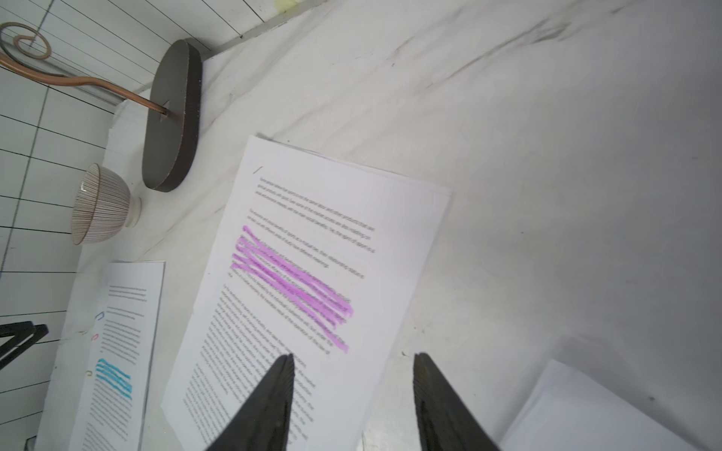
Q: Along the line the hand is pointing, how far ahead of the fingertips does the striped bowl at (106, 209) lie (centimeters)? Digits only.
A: 25.9
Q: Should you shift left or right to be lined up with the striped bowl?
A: left
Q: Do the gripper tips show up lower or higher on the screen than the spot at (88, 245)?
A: lower
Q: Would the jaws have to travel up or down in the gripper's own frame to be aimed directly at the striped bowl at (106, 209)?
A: down
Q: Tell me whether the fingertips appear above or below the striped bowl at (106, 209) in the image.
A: below
